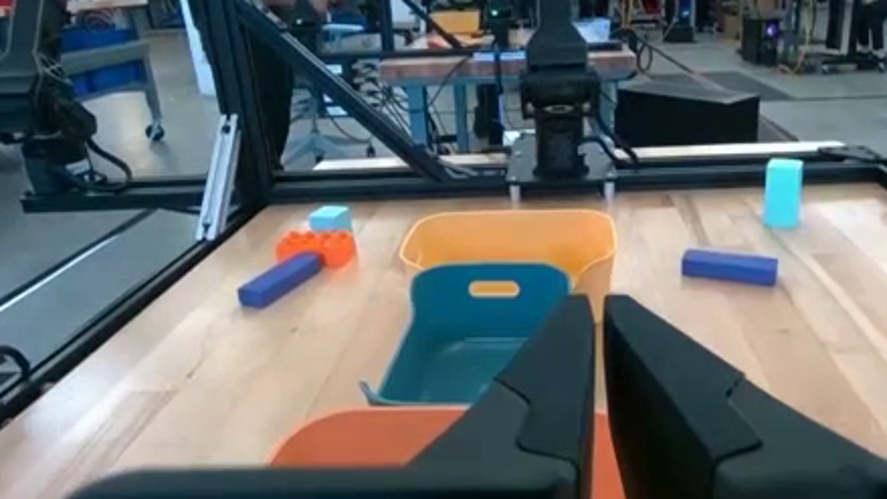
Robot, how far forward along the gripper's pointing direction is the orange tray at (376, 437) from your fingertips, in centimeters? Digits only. 13.8
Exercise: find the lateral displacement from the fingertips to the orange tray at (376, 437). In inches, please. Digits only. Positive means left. +3.3
